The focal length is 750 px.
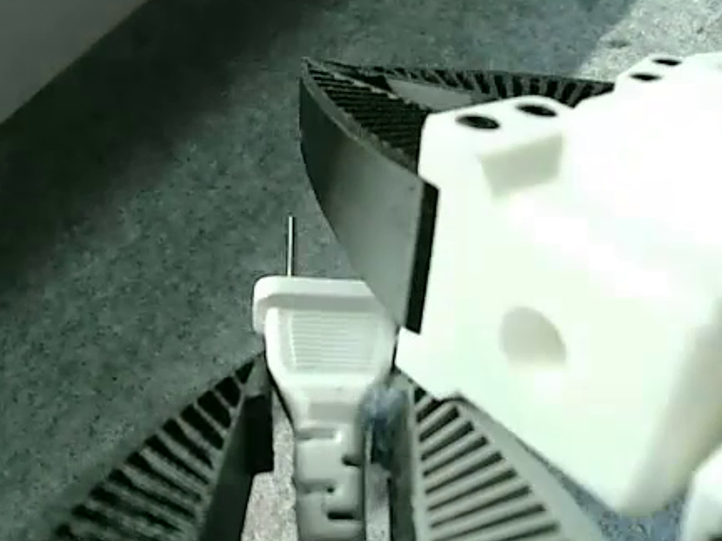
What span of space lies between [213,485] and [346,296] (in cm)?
4.4

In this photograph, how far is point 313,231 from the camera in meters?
0.45

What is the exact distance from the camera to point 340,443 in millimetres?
118

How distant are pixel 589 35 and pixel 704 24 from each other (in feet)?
0.24

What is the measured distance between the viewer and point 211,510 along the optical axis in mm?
94

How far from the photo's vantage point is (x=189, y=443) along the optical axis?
104mm

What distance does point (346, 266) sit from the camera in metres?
0.43

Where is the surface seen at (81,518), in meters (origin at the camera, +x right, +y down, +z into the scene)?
(-0.032, 0.029, 0.086)

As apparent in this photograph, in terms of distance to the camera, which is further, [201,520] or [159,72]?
[159,72]

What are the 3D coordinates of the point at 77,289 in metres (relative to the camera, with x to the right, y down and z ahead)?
(-0.167, 0.011, 0.437)

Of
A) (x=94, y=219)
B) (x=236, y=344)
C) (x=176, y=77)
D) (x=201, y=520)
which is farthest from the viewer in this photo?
(x=176, y=77)

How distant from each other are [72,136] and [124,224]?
0.303ft

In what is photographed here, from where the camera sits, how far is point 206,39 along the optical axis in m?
0.55

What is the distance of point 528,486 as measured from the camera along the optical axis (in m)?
0.09

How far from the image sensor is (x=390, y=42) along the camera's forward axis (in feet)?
1.74

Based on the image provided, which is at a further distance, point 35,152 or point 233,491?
point 35,152

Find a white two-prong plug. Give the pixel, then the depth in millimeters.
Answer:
[318, 346], 125 millimeters
